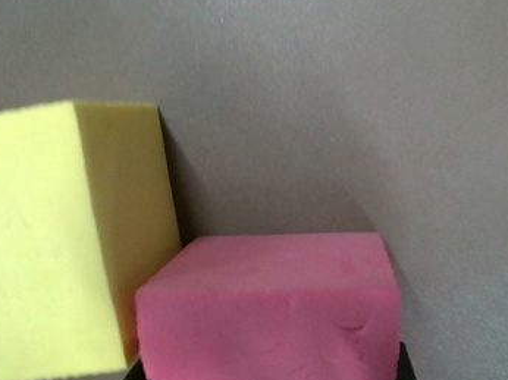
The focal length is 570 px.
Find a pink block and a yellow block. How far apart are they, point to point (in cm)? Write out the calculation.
Pink block: pixel (269, 332), depth ≈ 12.5 cm
Yellow block: pixel (5, 234), depth ≈ 12.7 cm
Offset across the image ≈ 6.3 cm
Depth offset = 12.7 − 12.5 = 0.2 cm
Distance = √(offset across the image² + depth offset²) = √(6.3² + 0.2²) = 6.3 cm
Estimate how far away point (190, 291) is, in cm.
12.5
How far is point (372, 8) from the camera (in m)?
0.176
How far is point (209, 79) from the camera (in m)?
0.181
